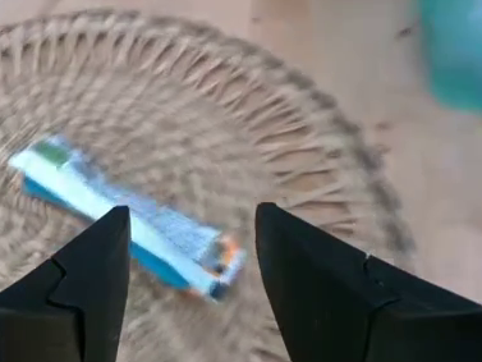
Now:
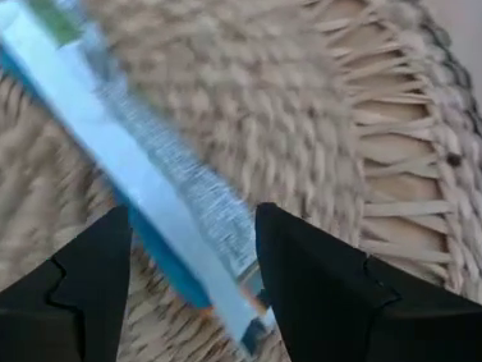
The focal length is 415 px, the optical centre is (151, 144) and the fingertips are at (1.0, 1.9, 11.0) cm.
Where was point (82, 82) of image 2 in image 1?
[77, 182]
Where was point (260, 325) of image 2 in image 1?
[218, 283]
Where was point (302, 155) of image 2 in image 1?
[231, 185]
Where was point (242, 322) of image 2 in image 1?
[207, 285]
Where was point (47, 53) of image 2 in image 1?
[53, 173]
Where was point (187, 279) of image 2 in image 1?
[167, 272]
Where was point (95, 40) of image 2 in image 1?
[78, 157]
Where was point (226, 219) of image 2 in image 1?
[183, 231]
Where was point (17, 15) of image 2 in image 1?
[30, 158]
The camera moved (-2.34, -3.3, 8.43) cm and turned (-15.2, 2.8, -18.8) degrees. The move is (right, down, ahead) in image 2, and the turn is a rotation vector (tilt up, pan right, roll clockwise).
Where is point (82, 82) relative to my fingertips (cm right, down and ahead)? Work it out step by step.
Same point in image 1: (77, 182)
Lens distortion: small
With the camera's turn undone = (77, 182) rotated by (15.2, -2.8, 18.8) degrees = (64, 43)
Shift in y = 43 − 82 = -39 px
Pixels from centre = 43 − 144 = -101 px
Depth = (focal length × move down − pixels from centre × move ahead) / shift = (415 × (-3.3) − (-101) × 8.43) / (-39) = (-1369.5 − (-851.43)) / (-39) = -518.07 / (-39) = 13.3 cm
Right of the camera = (x − centre x) × depth / focal length = (82 − 151) × 13.3 / 415 = -2.2 cm
Down from the camera = (y − centre y) × depth / focal length = (82 − 144) × 13.3 / 415 = -2.0 cm
Offset = (right, down, depth) − fingertips = (-2.2, -2.0, 13.3) − (1.0, 1.9, 11.0) = (-3.2, -3.9, 2.3) cm
Is that point where the fingertips would close? no
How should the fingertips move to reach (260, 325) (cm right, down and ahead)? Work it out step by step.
Same point in image 1: (218, 283)
Lens distortion: small
With the camera's turn undone = (218, 283) rotated by (15.2, -2.8, 18.8) degrees = (166, 179)
Shift in y = 179 − 325 = -146 px
Pixels from centre = 179 − 144 = 35 px
Depth = (focal length × move down − pixels from centre × move ahead) / shift = (415 × (-3.3) − 35 × 8.43) / (-146) = (-1369.5 − 295.05) / (-146) = -1664.55 / (-146) = 11.4 cm
Right of the camera = (x − centre x) × depth / focal length = (260 − 151) × 11.4 / 415 = 3.0 cm
Down from the camera = (y − centre y) × depth / focal length = (325 − 144) × 11.4 / 415 = 5.0 cm
Offset = (right, down, depth) − fingertips = (3.0, 5.0, 11.4) − (1.0, 1.9, 11.0) = (2.0, 3.1, 0.4) cm
Is that point where the fingertips would close? no
